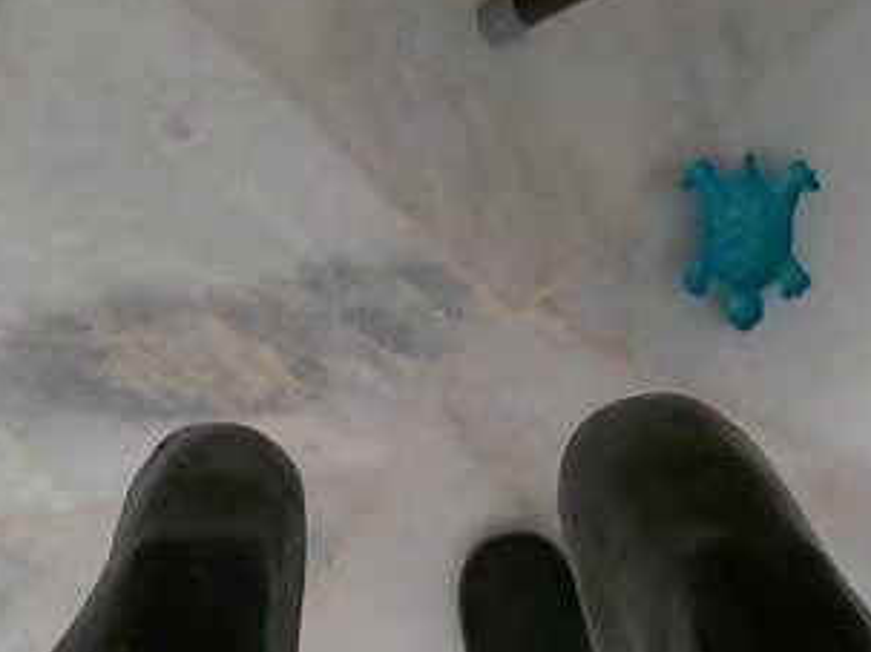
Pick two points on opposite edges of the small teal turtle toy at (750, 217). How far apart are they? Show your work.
Actual span ~ 8.9 cm
Opposite edges: (750, 156), (750, 328)
Apparent span = 328 - 156 = 172 px
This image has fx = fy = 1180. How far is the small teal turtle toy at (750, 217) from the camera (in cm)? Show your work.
Distance from the camera = focal length * actual span / apparent span = 1180 * 8.9 / 172 = 61.1 cm
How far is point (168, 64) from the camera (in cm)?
63.3
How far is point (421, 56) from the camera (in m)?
0.62
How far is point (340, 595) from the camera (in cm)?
62.7
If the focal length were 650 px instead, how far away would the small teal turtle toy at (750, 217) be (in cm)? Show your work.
Distance from the camera = focal length * actual span / apparent span = 650 * 8.9 / 172 = 33.6 cm
